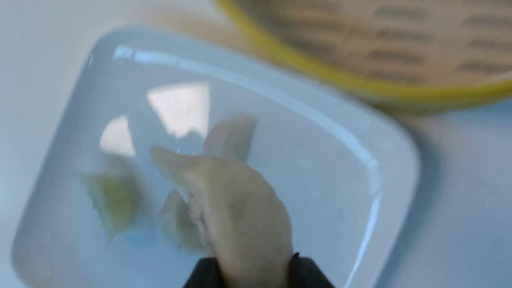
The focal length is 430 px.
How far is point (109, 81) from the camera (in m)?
0.307
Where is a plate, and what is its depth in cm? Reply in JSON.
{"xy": [165, 83], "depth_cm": 29.8}
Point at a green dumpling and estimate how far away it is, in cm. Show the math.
Pixel: (114, 194)
Opposite edges: (105, 174), (128, 227)
Apparent size = √((128 − 105)² + (227 − 174)²) = 58 px
True size ≈ 4.0 cm
Distance from the camera = focal length × true size ÷ apparent size = 430 × 4.0 ÷ 58 = 29.7 cm
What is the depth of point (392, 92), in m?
0.230
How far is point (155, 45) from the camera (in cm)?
29.6
